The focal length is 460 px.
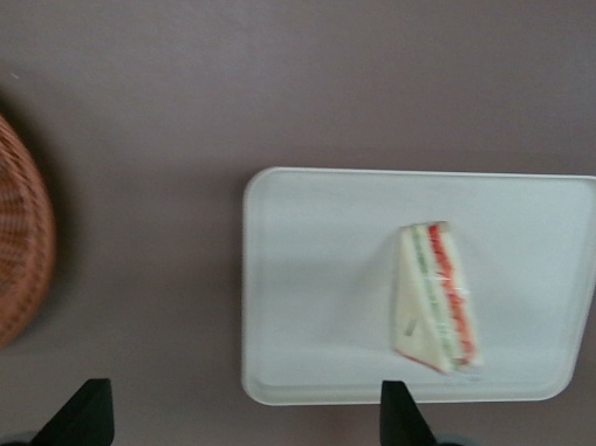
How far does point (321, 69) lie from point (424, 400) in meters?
0.385

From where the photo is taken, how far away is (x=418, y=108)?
0.438 meters

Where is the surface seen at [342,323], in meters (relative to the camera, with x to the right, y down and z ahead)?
(0.048, 0.109, 0.491)

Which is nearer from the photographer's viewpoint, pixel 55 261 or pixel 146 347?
pixel 55 261

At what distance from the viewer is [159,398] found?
0.497 metres

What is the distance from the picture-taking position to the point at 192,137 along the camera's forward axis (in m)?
0.426

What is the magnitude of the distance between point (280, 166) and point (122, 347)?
0.840 feet

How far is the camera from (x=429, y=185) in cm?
45.8

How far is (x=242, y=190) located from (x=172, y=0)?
0.580ft

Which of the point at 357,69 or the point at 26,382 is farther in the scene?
the point at 26,382

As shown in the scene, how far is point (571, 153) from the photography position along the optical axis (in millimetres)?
463

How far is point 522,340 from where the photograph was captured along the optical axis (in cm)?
51.6

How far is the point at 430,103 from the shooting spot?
0.438 metres

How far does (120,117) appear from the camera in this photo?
0.415 metres

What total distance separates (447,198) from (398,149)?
73 millimetres

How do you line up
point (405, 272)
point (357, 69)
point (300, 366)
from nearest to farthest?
point (357, 69)
point (405, 272)
point (300, 366)

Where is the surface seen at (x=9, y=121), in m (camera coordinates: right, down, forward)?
(-0.262, -0.093, 0.406)

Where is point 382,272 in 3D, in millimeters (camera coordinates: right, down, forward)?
(88, 52, 479)

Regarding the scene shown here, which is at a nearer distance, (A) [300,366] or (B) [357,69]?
(B) [357,69]

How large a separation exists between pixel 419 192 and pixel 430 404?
256 millimetres

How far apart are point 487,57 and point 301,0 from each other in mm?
180

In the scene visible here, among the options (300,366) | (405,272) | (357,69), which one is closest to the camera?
(357,69)

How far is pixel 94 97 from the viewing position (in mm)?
409
